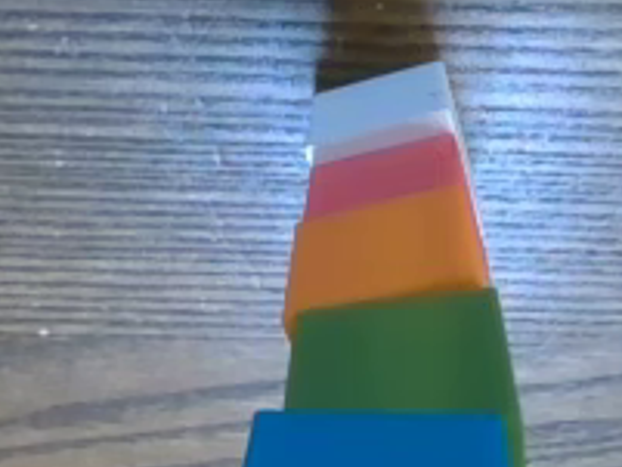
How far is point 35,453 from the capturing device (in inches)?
9.57

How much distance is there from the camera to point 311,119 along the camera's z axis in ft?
0.656

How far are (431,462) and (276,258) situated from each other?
12.6 cm

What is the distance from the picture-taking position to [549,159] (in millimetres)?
201

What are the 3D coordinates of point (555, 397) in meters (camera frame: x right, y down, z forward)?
(0.056, 0.038, 0.228)

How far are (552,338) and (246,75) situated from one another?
88 mm

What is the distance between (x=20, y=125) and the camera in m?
0.205

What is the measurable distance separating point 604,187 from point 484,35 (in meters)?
0.041

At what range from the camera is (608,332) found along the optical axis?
0.717 feet

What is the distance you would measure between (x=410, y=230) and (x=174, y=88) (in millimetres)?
72

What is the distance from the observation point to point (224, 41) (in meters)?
0.195

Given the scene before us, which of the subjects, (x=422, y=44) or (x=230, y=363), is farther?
(x=230, y=363)

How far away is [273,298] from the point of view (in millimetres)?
219

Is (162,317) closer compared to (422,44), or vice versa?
(422,44)

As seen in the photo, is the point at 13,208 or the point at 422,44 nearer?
the point at 422,44

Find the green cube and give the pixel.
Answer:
[400,372]

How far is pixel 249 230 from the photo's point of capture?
0.697 feet

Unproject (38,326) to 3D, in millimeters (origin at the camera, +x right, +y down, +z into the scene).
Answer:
(-59, 21, 226)
